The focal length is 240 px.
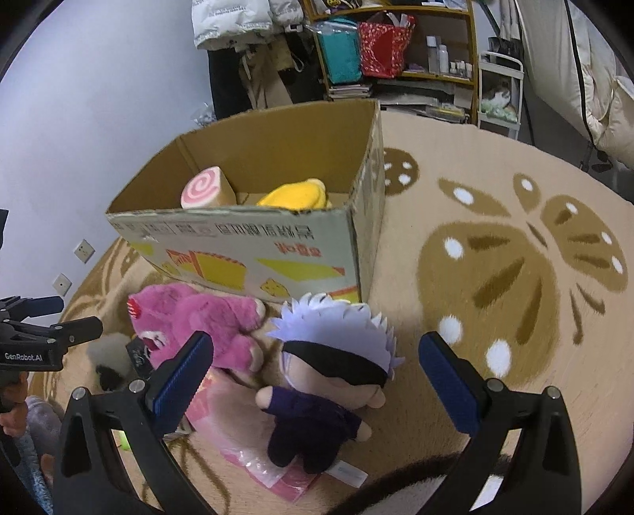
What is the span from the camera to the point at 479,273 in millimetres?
175

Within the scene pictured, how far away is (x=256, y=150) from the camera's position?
0.24 metres

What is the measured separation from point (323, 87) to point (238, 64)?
1.417 ft

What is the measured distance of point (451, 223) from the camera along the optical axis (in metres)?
0.21

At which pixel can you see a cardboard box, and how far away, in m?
[253,249], 0.135 m

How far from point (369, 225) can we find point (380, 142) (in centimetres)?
7.5

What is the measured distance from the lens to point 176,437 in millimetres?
133

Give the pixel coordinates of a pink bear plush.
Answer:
[190, 321]

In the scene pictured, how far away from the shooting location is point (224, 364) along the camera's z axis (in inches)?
6.07

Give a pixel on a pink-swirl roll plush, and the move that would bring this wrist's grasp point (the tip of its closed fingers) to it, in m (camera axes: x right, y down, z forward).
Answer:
(204, 190), offset (-0.120, -0.113, 0.103)

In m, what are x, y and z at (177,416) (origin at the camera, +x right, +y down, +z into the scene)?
(-0.049, 0.054, 0.063)

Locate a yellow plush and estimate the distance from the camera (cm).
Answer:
(295, 195), 20.8 cm

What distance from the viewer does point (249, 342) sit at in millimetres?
164

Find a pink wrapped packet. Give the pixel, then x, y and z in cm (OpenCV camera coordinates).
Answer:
(237, 420), at (-5.0, 10.0, 12.6)

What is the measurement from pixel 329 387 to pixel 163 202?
26.7cm

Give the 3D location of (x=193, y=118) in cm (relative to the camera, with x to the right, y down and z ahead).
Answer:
(-61.4, -72.5, 95.7)

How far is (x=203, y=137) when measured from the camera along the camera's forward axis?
0.24 metres

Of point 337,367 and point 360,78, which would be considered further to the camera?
point 360,78

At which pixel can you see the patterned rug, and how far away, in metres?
[515,258], 0.172 metres

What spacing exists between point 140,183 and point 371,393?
291mm

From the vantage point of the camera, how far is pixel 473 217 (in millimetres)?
212

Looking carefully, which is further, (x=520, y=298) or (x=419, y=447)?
(x=520, y=298)

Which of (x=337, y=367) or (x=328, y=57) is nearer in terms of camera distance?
(x=337, y=367)
